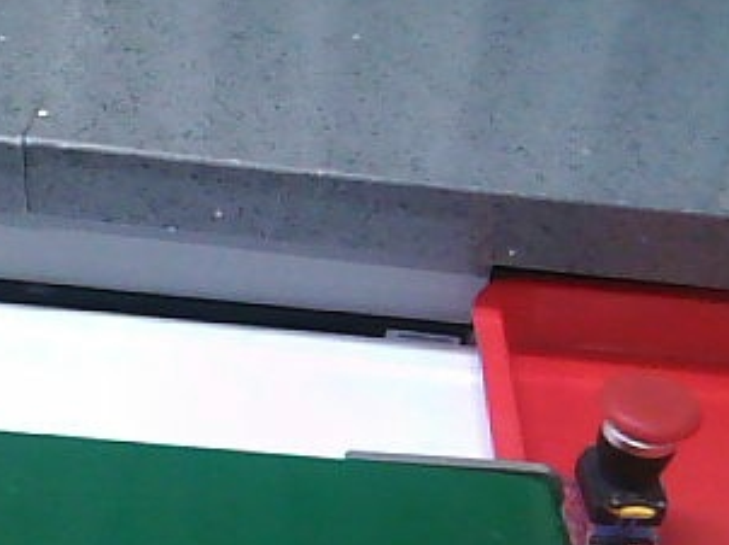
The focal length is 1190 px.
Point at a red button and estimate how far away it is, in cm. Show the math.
Position in the image: (652, 408)
Opposite edges: (604, 409), (698, 409)
Size in the image = 698 - 604 = 94 px
Physical size ≈ 3.5 cm
Depth = focal length × physical size / size in the image = 1190 × 3.5 / 94 = 44.3 cm
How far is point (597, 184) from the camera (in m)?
0.55
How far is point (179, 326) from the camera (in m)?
0.60
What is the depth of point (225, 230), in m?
0.56
